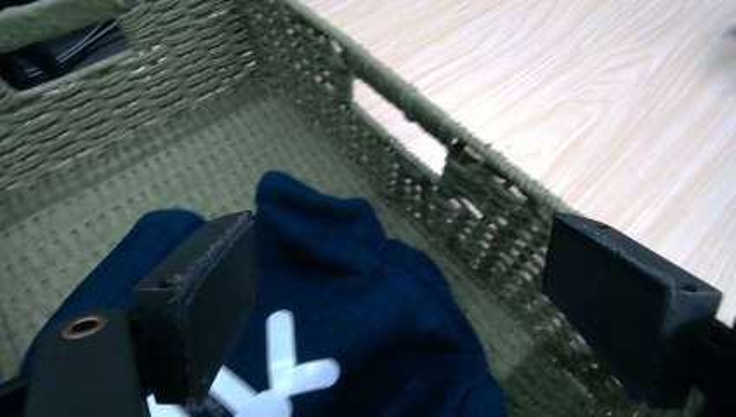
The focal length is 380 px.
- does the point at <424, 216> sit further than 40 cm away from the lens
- no
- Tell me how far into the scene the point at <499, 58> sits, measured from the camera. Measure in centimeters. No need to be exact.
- 39 cm
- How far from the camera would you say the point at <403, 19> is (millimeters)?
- 422 mm
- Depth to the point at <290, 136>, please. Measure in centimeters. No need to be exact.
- 32 cm
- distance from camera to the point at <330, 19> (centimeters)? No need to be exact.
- 42 cm
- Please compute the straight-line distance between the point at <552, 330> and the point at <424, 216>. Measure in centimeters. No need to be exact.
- 10 cm
